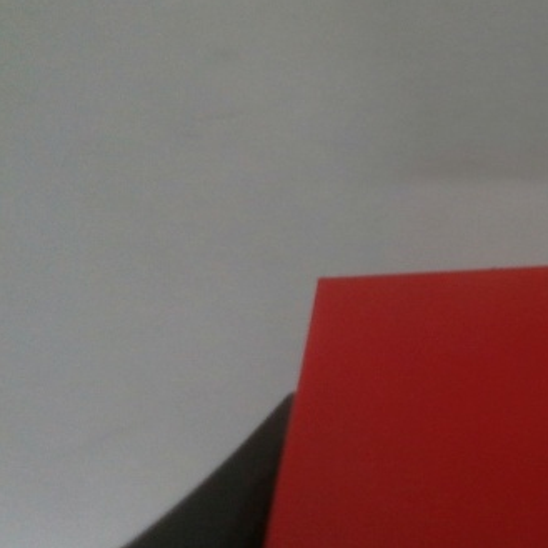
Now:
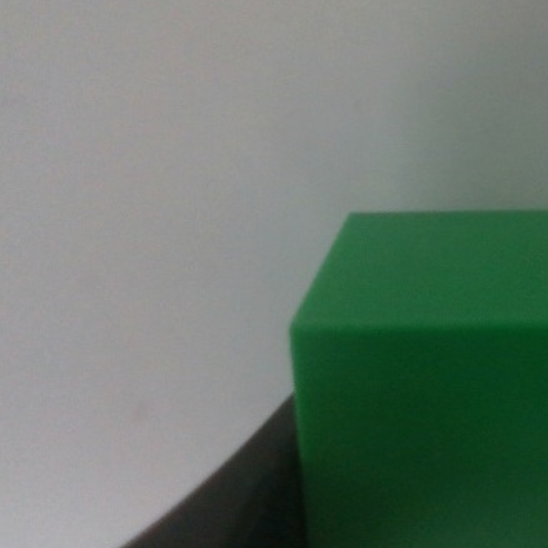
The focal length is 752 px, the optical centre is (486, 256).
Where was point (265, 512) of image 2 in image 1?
on the gripper
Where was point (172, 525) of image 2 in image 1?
on the gripper
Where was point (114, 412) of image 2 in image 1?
out of view
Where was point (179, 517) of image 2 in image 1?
on the gripper
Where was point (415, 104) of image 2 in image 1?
out of view
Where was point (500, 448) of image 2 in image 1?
out of view
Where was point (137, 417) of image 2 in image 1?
out of view
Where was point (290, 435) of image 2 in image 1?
on the gripper
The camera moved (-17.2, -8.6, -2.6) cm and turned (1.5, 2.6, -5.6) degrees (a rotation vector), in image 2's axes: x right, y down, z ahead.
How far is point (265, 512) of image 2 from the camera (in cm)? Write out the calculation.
Match in image 1: it moves with the camera, so can't triangulate
Depth ≈ 8.7 cm
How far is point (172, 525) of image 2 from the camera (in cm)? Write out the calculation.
Match in image 1: it moves with the camera, so can't triangulate
Depth ≈ 8.1 cm
